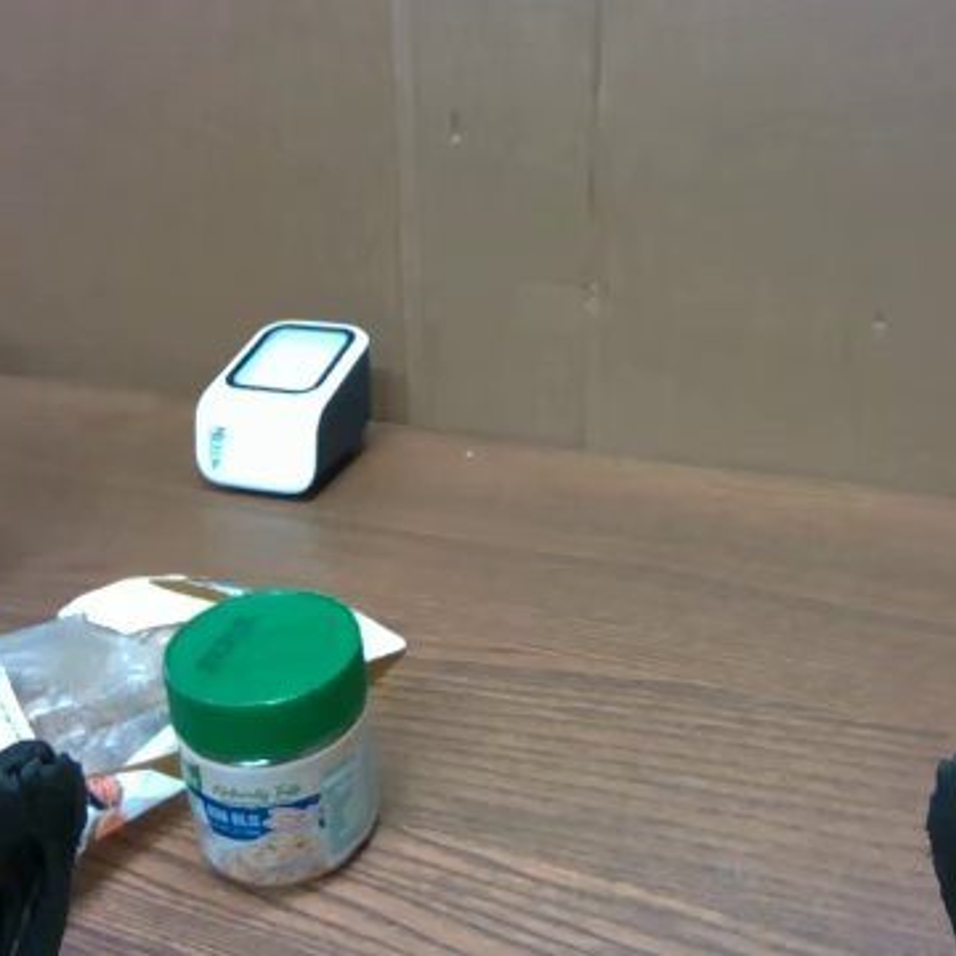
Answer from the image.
The axial distance from the jaws to the green-lidded jar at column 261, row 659 is 16.1 centimeters.
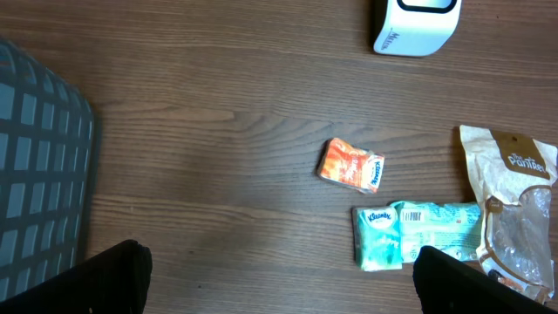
The axial distance from the jaws to the teal packet at column 375, row 221 is 20.6 centimeters.
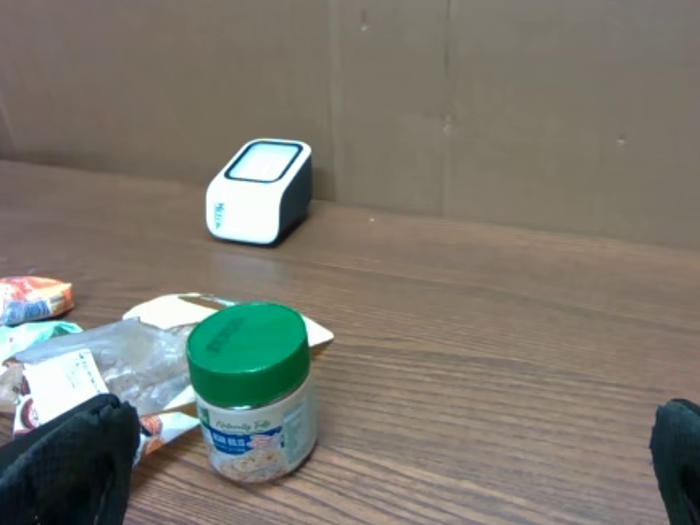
The axial distance from the jaws to the green-lidded jar is 14.9 centimeters.
